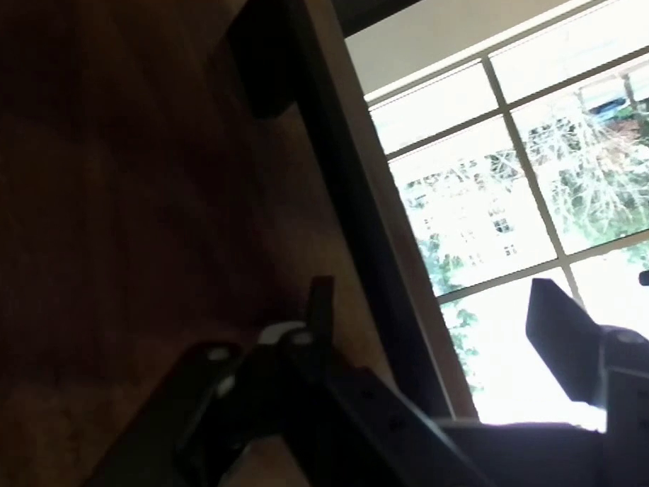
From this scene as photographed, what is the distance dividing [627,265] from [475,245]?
0.78 metres

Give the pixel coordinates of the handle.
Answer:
[359,204]

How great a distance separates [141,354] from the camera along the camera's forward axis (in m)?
0.13

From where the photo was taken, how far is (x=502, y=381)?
288.7 centimetres

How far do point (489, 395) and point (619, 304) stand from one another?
853 mm

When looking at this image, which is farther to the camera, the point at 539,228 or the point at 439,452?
the point at 539,228

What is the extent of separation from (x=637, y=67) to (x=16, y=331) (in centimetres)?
327.1

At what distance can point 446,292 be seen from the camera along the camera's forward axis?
9.840 ft

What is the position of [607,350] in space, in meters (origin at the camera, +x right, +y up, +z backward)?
(0.066, -0.025, -0.119)

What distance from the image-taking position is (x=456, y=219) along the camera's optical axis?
2.99m

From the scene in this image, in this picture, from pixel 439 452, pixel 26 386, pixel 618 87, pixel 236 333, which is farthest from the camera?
pixel 618 87

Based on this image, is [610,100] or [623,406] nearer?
[623,406]

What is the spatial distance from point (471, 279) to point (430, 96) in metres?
1.11

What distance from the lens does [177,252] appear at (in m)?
0.15

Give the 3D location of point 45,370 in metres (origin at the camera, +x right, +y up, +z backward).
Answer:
(-0.061, -0.028, -0.115)

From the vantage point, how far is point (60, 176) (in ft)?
0.44

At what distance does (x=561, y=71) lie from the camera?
2.85 meters

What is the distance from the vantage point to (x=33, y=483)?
4.18 inches
